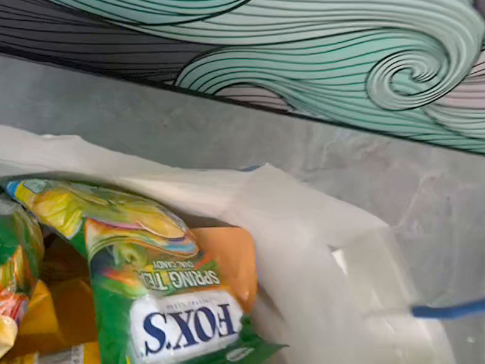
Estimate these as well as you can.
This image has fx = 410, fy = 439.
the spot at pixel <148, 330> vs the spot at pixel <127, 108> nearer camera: The spot at pixel <148, 330>
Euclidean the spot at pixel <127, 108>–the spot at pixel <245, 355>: 0.314 metres
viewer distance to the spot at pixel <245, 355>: 0.258 metres
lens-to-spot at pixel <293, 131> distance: 0.526 metres
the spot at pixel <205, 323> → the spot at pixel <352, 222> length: 0.108 metres
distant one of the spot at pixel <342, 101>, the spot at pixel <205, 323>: The spot at pixel <342, 101>
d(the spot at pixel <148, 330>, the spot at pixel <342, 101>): 0.412 metres
